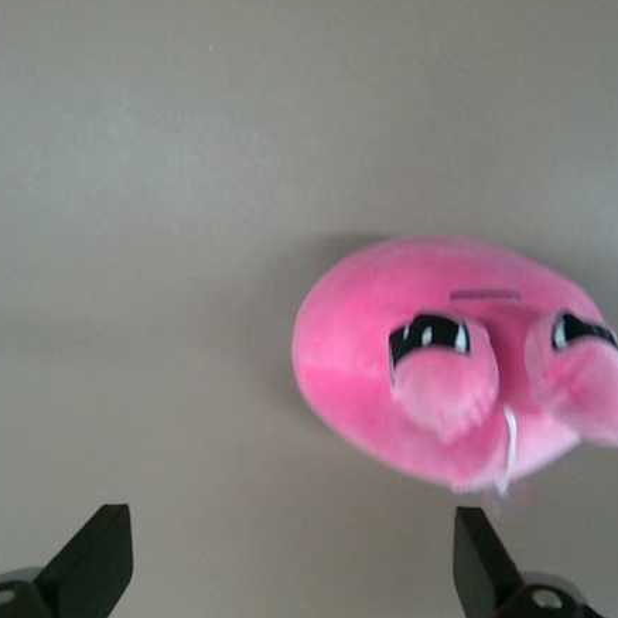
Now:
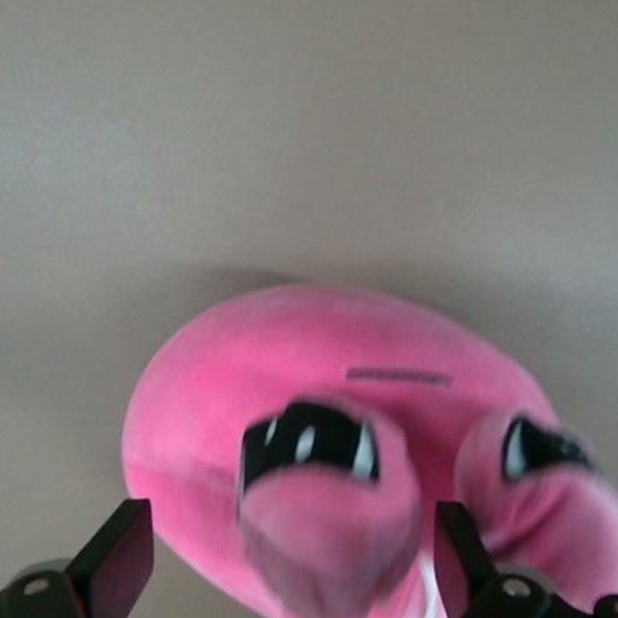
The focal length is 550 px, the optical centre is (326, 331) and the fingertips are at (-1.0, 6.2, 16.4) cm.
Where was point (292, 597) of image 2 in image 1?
[421, 432]
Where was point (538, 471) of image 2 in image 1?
[573, 340]
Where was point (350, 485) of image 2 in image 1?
[454, 354]
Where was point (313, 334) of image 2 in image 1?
[424, 271]
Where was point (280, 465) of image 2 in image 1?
[413, 349]
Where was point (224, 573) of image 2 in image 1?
[371, 432]
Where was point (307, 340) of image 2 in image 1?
[421, 275]
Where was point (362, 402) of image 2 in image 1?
[460, 313]
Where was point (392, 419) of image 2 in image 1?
[480, 322]
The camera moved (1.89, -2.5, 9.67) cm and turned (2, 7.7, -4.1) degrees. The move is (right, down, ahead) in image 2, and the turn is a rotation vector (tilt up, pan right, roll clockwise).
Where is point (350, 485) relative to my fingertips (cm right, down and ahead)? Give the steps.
Match in image 1: (454, 354)
Lens distortion: small
Without the rotation = (454, 354) rotated by (-2, -7.7, 4.1) degrees = (376, 379)
Parallax in y = 379 - 485 = -106 px
Pixels from centre = 379 - 331 = 48 px
Depth = (focal length × move down - pixels from centre × move ahead) / parallax = (550 × (-2.5) - 48 × 9.67) / (-106) = (-1375 - 464.16) / (-106) = -1839.16 / (-106) = 17.4 cm
Right of the camera = (x - centre x) × depth / focal length = (350 - 326) × 17.4 / 550 = 0.8 cm
Down from the camera = (y - centre y) × depth / focal length = (485 - 331) × 17.4 / 550 = 4.9 cm
Offset = (right, down, depth) - fingertips = (0.8, 4.9, 17.4) - (-1.0, 6.2, 16.4) = (1.8, -1.3, 1.0) cm
Would the fingertips close on that exact spot? maybe
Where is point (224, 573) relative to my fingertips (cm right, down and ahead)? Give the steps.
Match in image 1: (371, 432)
Lens distortion: small
Without the rotation = (371, 432) rotated by (-2, -7.7, 4.1) degrees = (289, 452)
Parallax in y = 452 - 573 = -121 px
Pixels from centre = 452 - 331 = 121 px
Depth = (focal length × move down - pixels from centre × move ahead) / parallax = (550 × (-2.5) - 121 × 9.67) / (-121) = (-1375 - 1170.07) / (-121) = -2545.07 / (-121) = 21.0 cm
Right of the camera = (x - centre x) × depth / focal length = (224 - 326) × 21.0 / 550 = -3.9 cm
Down from the camera = (y - centre y) × depth / focal length = (573 - 331) × 21.0 / 550 = 9.2 cm
Offset = (right, down, depth) - fingertips = (-3.9, 9.2, 21.0) - (-1.0, 6.2, 16.4) = (-2.9, 3.0, 4.6) cm
Would the fingertips close on that exact spot? no
